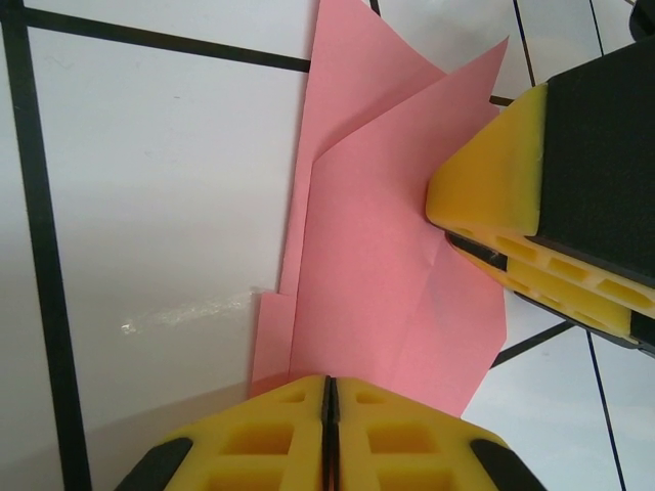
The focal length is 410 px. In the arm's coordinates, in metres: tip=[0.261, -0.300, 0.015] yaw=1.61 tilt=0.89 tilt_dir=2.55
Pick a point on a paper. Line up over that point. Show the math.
Paper: pixel (381, 306)
Spot straight below the gripper: (312, 391)
Offset right in the picture ≈ 0.021 m
Offset up in the picture ≈ 0.021 m
Picture right, in the arm's axes = (cos(yaw), sin(yaw)) = (cos(1.61), sin(1.61)) = (-0.039, 0.999)
Picture up, in the arm's axes = (-sin(yaw), cos(yaw)) = (-0.999, -0.039)
Move = offset right × picture right + offset up × picture up = 0.021 × (-0.039, 0.999) + 0.021 × (-0.999, -0.039) = (-0.022, 0.020) m
Goal = tip + move = (0.261, -0.300) + (-0.022, 0.020) = (0.239, -0.280) m
Length of the move = √((-0.022)² + 0.020²) = 0.030 m
Lined up before the move (within 0.02 m)? 0.030 ≥ 0.02, so no
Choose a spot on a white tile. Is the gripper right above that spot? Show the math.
White tile: pixel (171, 145)
Spot straight below the gripper: (312, 391)
Offset right in the picture ≈ -0.039 m
Offset up in the picture ≈ 0.055 m
Picture right, in the arm's axes = (cos(yaw), sin(yaw)) = (cos(1.61), sin(1.61)) = (-0.039, 0.999)
Picture up, in the arm's axes = (-sin(yaw), cos(yaw)) = (-0.999, -0.039)
Move = offset right × picture right + offset up × picture up = -0.039 × (-0.039, 0.999) + 0.055 × (-0.999, -0.039) = (-0.053, -0.041) m
Goal = tip + move = (0.261, -0.300) + (-0.053, -0.041) = (0.208, -0.341) m
Length of the move = √((-0.053)² + (-0.041)²) = 0.067 m
Lined up (within 0.02 m)? 0.067 ≥ 0.02, so no
